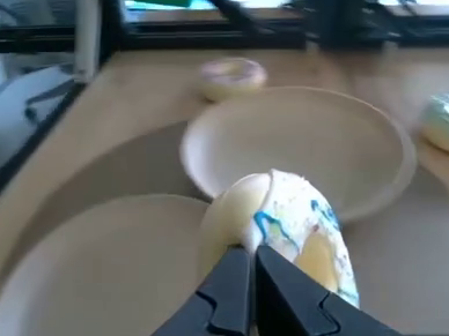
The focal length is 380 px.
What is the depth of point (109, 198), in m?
0.341
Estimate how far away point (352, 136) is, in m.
0.360
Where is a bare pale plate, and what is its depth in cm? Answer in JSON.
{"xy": [309, 132], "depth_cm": 37.6}
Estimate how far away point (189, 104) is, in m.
0.452
